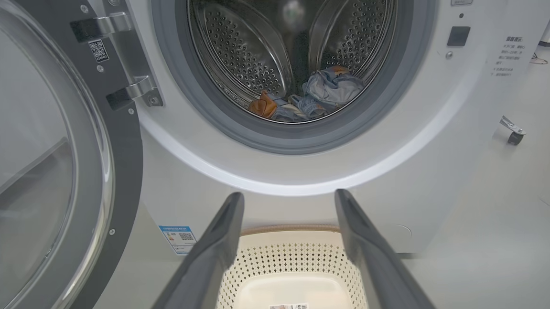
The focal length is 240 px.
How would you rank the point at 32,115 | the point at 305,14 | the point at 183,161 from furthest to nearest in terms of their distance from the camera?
the point at 305,14
the point at 183,161
the point at 32,115

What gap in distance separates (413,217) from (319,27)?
441 millimetres

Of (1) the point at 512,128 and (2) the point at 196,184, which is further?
(1) the point at 512,128

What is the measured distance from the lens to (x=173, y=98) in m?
0.326

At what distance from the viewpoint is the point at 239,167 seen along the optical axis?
39.0 centimetres

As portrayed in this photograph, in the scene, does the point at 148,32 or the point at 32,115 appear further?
the point at 148,32

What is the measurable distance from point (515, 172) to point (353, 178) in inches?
28.16

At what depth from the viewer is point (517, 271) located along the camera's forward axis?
45.8 centimetres

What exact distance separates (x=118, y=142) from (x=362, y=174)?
33.4 centimetres

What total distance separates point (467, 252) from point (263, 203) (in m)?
0.482

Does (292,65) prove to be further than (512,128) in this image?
No

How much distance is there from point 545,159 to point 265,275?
1.014 metres

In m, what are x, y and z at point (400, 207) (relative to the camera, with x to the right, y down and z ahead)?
(0.219, 0.094, 0.401)

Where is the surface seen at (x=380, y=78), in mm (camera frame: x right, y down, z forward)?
(139, -100, 304)

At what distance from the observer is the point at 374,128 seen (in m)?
0.334

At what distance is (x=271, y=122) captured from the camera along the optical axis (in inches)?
15.29

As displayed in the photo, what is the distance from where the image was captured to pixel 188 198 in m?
0.421

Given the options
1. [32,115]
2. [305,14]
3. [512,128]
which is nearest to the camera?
[32,115]

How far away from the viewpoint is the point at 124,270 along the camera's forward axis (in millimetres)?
544

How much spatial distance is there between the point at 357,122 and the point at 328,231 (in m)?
0.212

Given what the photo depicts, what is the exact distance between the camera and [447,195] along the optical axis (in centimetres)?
37.6

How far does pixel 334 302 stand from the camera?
1.445ft

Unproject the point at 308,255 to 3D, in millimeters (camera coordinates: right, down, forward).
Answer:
(68, 202, 468)
